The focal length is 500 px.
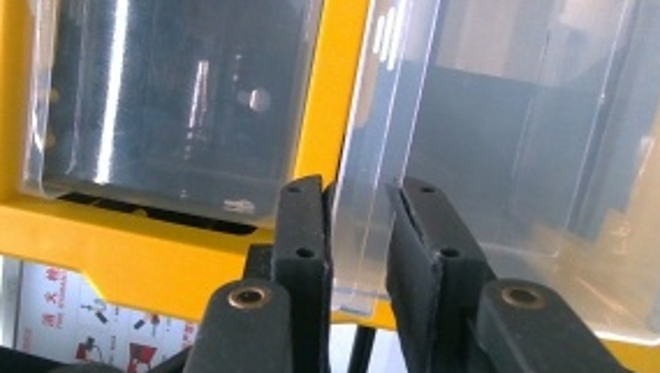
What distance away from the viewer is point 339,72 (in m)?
0.135

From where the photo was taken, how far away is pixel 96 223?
14.1cm

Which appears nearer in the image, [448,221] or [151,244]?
[448,221]

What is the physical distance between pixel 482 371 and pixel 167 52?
0.120 meters

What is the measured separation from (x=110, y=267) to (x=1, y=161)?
0.143 ft

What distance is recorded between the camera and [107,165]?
0.493 feet

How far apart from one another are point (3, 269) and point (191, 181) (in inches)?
62.31

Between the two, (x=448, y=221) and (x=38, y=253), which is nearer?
(x=448, y=221)

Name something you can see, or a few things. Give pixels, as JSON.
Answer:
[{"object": "clear drawer", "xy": [536, 121]}]

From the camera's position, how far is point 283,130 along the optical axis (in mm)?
147

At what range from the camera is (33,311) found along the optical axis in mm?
1417

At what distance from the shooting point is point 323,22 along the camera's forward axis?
0.134 meters

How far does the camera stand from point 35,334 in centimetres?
141.8

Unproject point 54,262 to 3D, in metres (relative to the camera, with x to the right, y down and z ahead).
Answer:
(-0.081, 0.022, 0.143)

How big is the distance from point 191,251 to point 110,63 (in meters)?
0.061

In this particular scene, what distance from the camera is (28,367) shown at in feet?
3.969

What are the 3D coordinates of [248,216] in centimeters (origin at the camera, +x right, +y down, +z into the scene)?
(-2.5, 0.9, 15.2)
